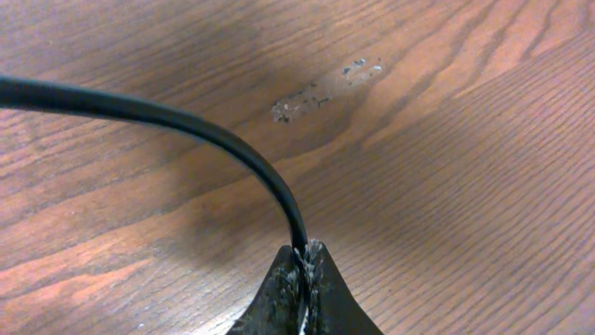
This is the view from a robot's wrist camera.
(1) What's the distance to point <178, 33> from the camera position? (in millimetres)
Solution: 196 millimetres.
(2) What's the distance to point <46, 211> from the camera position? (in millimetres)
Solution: 161 millimetres.
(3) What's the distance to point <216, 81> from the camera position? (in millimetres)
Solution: 192 millimetres.
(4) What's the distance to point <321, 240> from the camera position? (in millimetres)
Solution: 177 millimetres.
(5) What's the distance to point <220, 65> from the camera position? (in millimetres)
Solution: 195 millimetres.
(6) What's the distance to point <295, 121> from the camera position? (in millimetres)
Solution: 192 millimetres.
